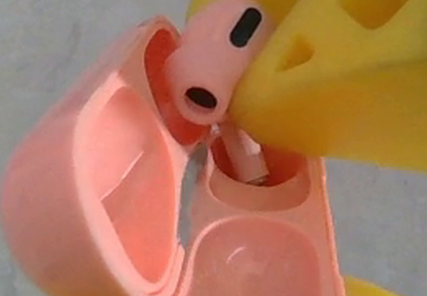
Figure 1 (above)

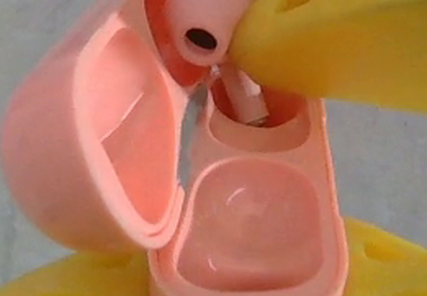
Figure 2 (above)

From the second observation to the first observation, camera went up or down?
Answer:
up
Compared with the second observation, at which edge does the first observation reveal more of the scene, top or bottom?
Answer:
top
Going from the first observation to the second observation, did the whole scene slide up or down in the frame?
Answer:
up
